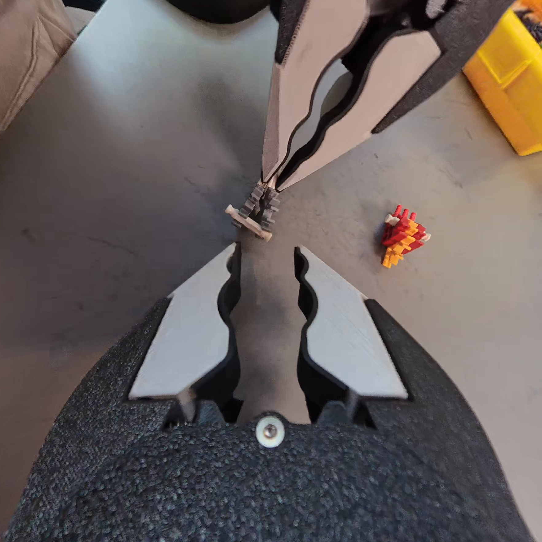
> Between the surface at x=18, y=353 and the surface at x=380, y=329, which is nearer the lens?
surface at x=380, y=329
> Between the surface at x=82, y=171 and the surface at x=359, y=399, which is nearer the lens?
surface at x=359, y=399
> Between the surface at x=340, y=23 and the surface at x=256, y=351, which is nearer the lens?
surface at x=340, y=23
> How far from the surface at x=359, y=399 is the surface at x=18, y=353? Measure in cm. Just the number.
18.1
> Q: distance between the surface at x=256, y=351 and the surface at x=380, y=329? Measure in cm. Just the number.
9.2
